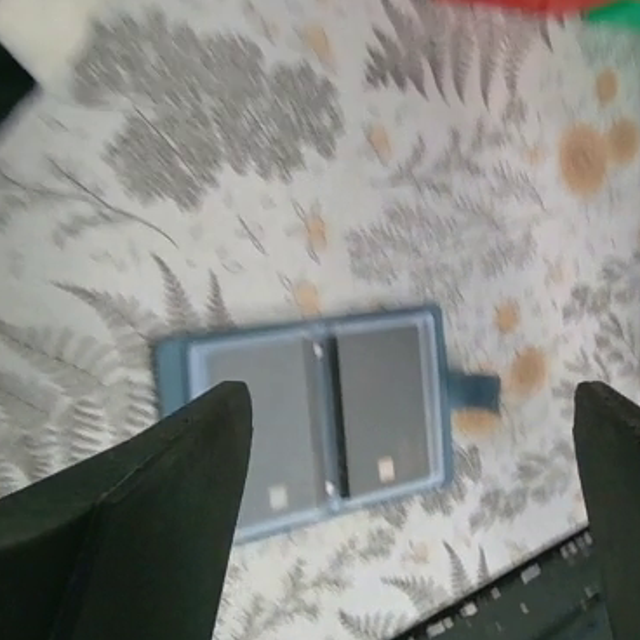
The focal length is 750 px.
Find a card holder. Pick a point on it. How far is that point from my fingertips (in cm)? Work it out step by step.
Where the fingertips would meet: pixel (415, 387), depth ≈ 14.9 cm
Card holder: pixel (343, 376), depth ≈ 38.3 cm
Ahead = object depth - fingertip depth = 38.3 - 14.9 = 23.4 cm
Right of the fingertips ≈ -4.0 cm
Down from the fingertips ≈ 2.4 cm
Total distance = √(ahead² + right² + down²) = √(23.4² + (-4.0)² + 2.4²) = 23.9 cm
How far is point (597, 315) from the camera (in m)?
0.50
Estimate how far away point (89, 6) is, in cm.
26.4
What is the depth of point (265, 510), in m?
0.36
